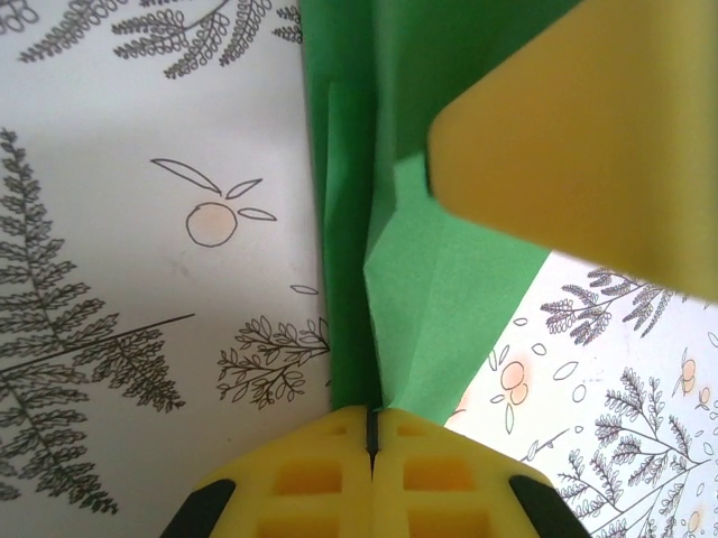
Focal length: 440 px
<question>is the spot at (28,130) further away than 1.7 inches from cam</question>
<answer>Yep</answer>
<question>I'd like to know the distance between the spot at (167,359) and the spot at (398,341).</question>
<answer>1.7 inches</answer>
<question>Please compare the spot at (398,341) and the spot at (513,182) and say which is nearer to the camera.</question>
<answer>The spot at (513,182)</answer>
